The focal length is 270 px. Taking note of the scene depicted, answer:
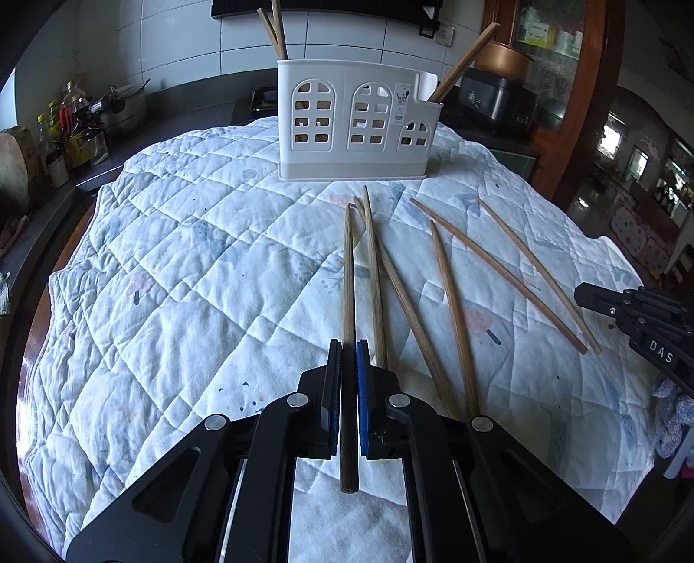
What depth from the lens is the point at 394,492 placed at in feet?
0.338

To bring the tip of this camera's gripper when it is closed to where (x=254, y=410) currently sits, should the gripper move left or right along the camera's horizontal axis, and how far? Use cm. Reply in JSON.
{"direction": "left", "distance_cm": 5.1}

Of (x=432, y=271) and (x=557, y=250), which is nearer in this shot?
(x=432, y=271)

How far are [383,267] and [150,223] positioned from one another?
0.248 m

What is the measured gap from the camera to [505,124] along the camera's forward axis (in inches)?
29.79

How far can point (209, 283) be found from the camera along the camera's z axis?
18.2 cm

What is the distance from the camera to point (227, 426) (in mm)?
63

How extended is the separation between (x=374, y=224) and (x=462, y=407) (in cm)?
17.4

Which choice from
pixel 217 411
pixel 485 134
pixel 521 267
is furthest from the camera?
pixel 485 134

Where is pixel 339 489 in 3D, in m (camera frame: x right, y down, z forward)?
(-0.005, 0.104, 0.103)

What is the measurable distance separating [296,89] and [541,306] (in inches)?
12.28

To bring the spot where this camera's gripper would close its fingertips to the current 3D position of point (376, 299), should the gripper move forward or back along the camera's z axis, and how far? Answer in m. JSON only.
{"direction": "forward", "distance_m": 0.049}

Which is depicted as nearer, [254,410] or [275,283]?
[254,410]

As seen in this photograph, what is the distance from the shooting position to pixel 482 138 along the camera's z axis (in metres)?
0.703

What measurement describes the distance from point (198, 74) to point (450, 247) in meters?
1.089

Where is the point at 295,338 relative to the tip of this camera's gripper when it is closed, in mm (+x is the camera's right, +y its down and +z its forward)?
(-33, 1, 30)

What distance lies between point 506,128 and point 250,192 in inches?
38.96

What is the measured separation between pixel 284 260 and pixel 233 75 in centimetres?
98.6

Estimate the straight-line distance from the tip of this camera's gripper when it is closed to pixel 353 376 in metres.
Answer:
0.024

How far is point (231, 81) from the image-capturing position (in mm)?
726

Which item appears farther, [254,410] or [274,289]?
[274,289]

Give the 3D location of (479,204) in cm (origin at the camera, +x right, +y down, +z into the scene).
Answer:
(16.6, -9.7, 30.5)

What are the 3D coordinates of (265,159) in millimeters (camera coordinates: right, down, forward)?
(-119, -170, 334)

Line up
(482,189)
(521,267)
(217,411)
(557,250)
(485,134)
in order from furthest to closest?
(485,134) → (482,189) → (557,250) → (521,267) → (217,411)

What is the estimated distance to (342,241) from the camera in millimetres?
226

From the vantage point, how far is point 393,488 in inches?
4.10

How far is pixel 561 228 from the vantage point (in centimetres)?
30.1
